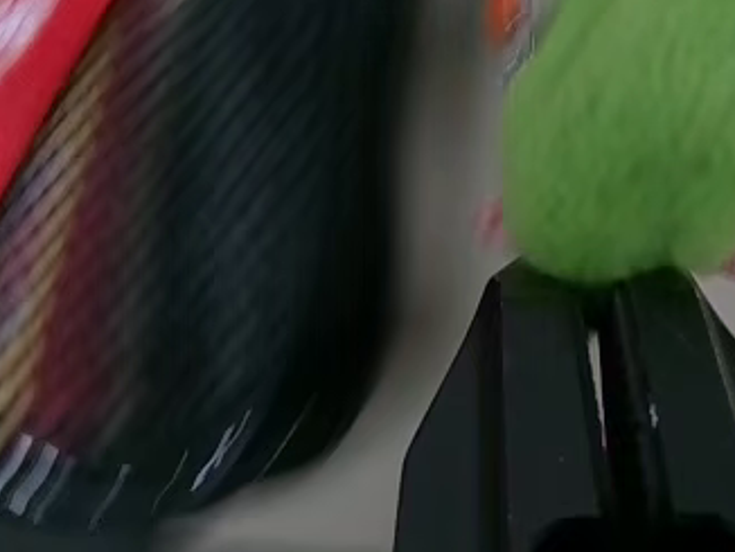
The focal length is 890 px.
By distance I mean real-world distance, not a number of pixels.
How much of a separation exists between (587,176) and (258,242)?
0.073 m

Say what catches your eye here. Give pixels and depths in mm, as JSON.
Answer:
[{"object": "green charm", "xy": [686, 57], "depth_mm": 73}]

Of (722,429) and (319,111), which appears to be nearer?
(722,429)

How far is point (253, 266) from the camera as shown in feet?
0.457

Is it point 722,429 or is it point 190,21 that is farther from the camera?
point 190,21

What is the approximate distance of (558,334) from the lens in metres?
0.073

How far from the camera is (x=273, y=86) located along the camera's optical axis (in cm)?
14.6

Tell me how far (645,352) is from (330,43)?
0.301 feet

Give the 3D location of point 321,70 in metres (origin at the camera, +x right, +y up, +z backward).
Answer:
(-0.007, 0.033, -0.144)

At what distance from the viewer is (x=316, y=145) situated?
0.467ft

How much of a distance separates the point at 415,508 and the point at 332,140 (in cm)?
8.7

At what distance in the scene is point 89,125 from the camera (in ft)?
0.522

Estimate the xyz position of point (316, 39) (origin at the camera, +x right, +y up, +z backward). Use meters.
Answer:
(-0.008, 0.039, -0.145)

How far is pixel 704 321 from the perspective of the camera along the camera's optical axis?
71 mm

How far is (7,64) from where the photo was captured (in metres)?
0.172

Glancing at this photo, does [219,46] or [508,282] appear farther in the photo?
[219,46]

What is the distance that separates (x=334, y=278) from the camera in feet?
0.453

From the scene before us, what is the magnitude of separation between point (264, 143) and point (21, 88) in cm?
5.4
